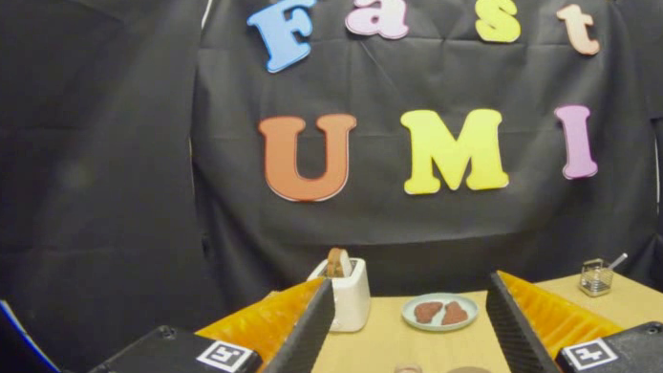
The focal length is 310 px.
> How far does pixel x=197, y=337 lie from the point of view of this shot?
Its depth is about 8.6 centimeters.
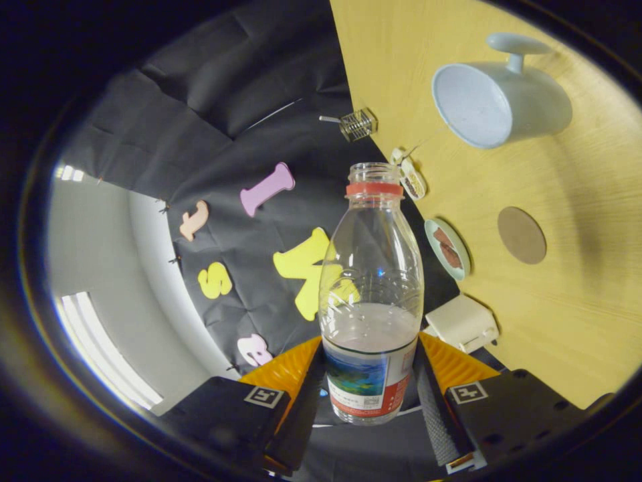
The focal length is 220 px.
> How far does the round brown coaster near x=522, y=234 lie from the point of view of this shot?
Its depth is about 23.5 centimeters.
